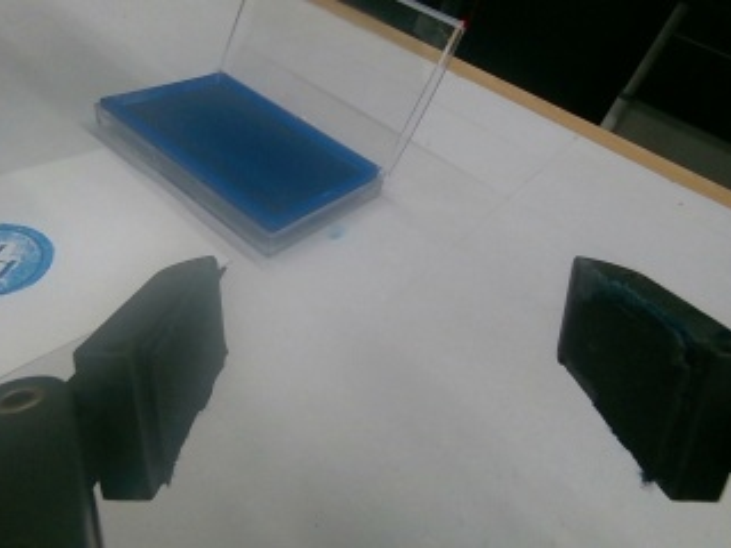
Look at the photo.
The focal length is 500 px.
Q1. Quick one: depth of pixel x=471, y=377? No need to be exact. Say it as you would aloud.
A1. twenty centimetres

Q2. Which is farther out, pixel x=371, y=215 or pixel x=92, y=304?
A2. pixel x=371, y=215

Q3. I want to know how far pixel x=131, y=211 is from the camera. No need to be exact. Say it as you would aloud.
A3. twenty-three centimetres

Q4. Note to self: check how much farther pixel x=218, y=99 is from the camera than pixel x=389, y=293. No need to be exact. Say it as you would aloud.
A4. six centimetres

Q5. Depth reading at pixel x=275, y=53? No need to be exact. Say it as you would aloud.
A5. thirty centimetres

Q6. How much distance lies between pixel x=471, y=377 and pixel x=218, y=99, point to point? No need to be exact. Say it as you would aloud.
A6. twenty-one centimetres

